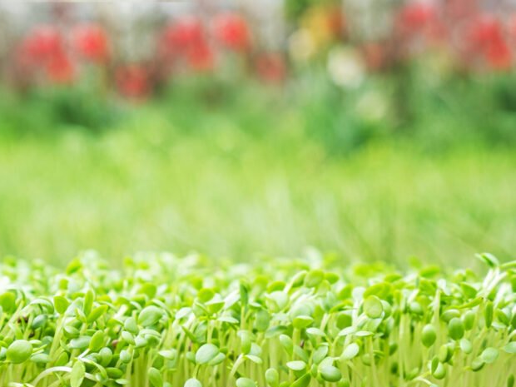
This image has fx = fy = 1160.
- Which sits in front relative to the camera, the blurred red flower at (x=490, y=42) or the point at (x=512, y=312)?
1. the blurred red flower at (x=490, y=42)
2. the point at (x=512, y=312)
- 2. the point at (x=512, y=312)
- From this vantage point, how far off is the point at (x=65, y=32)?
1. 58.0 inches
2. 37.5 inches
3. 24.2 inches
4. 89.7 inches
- 1. 58.0 inches
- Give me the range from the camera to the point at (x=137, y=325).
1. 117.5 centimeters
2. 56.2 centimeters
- 2. 56.2 centimeters
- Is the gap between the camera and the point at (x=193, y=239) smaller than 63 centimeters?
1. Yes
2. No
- 2. No
